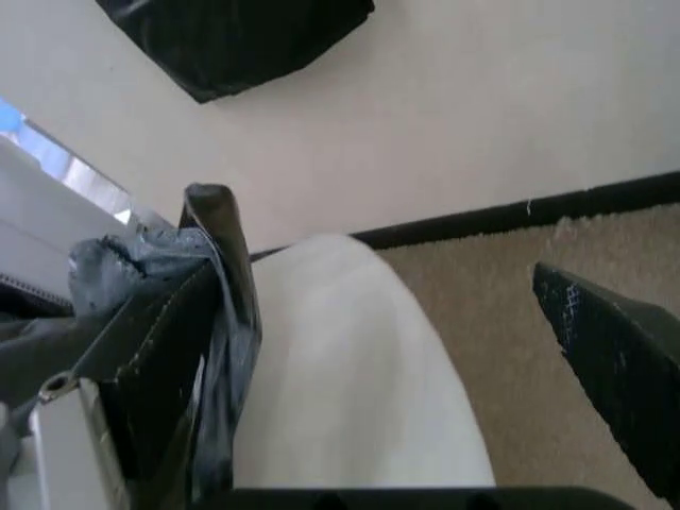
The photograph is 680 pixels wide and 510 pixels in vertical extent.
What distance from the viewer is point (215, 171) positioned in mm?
655

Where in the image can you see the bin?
[352, 360]

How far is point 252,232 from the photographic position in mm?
818

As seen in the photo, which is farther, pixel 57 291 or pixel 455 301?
pixel 57 291

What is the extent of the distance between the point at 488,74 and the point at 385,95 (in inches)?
4.89

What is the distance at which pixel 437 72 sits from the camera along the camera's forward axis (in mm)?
404

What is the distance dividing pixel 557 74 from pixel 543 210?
0.22 m

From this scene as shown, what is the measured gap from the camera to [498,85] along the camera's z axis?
398 mm

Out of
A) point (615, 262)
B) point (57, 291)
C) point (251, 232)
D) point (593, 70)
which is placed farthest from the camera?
point (57, 291)

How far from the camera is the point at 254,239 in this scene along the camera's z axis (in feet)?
2.76

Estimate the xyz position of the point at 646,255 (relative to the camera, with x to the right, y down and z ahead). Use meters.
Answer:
(0.442, -0.001, 0.481)

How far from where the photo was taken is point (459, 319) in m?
0.61

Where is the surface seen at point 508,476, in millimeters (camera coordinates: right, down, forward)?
(248, 237, 488)

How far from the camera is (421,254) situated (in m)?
0.69

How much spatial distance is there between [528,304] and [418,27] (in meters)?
0.38

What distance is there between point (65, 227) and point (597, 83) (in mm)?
1454

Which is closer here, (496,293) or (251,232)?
(496,293)

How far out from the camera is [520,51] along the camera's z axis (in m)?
0.36
